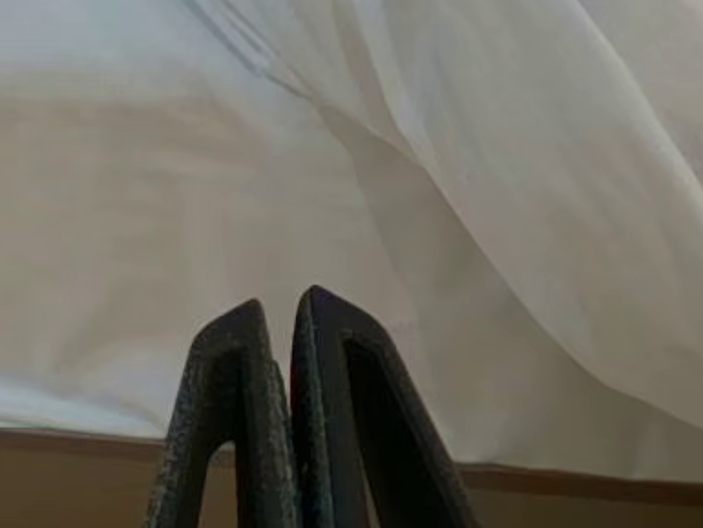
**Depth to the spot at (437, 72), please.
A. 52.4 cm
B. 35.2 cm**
A

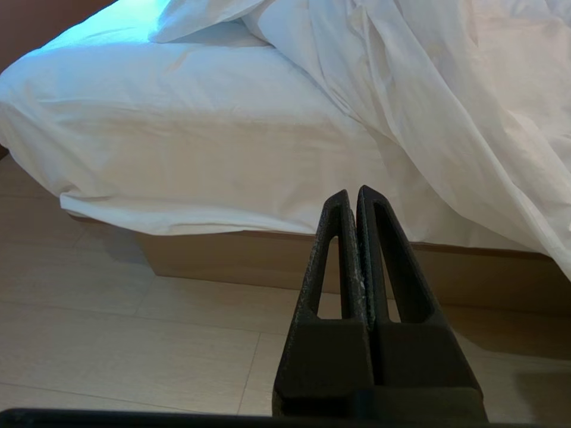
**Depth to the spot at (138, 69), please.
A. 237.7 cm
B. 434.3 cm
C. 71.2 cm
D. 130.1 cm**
C

